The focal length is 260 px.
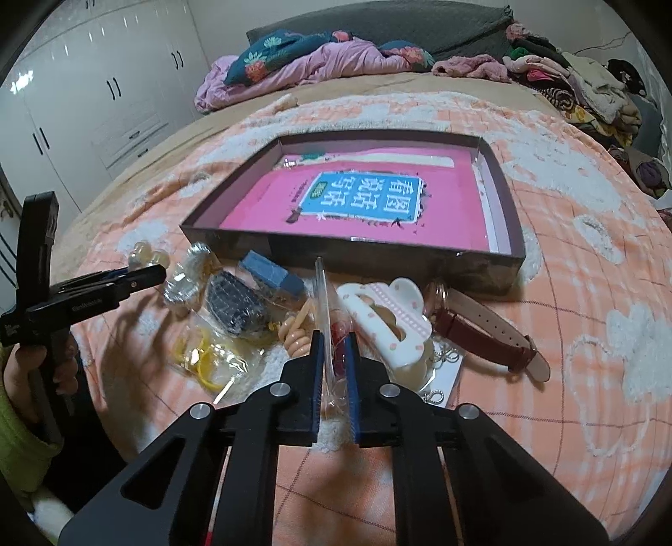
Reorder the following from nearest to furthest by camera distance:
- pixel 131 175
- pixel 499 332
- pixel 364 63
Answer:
pixel 499 332 → pixel 131 175 → pixel 364 63

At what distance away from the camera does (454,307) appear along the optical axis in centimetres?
16.2

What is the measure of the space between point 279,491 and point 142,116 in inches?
105.36

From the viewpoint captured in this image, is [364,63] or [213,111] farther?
[213,111]

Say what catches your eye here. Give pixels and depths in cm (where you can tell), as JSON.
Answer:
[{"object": "brown leather-strap wristwatch", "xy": [483, 336], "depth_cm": 12.3}, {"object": "peach spiral hair tie", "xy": [296, 332]}, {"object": "clear bag", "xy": [237, 307]}, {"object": "pink printed liner", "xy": [361, 206], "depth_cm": 24.7}, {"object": "green sleeve", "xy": [17, 429]}, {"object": "small blue box", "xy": [271, 275], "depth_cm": 17.4}]

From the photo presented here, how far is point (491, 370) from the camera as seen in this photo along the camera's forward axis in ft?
0.428

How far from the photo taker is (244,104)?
113.5 centimetres

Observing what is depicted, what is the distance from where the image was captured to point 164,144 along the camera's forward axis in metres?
0.986

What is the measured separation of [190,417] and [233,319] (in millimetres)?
105

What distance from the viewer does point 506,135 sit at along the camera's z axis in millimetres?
347

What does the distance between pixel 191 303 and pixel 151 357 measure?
0.220 ft

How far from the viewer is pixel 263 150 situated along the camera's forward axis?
0.336 meters

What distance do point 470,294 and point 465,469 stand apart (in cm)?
13.9

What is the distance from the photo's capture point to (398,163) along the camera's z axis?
0.980ft

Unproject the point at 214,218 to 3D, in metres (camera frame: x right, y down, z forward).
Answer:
(-0.139, -0.067, 0.272)

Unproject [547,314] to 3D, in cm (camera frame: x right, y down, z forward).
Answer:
(15.2, 2.8, 13.5)

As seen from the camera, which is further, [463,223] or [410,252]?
[463,223]

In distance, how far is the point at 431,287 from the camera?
15.6 centimetres
